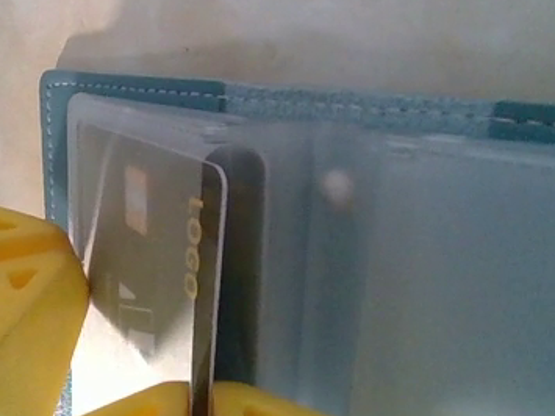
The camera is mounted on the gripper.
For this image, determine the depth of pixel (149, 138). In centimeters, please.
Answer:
11.1 cm
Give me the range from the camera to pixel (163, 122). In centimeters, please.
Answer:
11.1 cm
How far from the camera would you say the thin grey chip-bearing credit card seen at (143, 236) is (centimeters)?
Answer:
11.5 cm
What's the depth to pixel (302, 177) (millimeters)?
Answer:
103 mm
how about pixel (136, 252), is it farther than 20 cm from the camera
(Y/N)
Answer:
N
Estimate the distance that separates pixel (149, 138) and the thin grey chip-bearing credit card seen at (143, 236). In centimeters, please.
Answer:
1.9 cm
